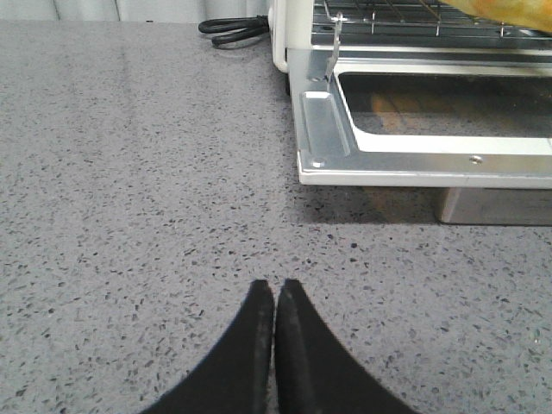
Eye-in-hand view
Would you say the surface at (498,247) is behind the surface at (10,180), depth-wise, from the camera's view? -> No.
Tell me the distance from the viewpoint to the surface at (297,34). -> About 12.0 inches.
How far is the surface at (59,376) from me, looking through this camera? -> About 5.9 inches.
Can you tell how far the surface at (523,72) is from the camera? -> About 12.4 inches.
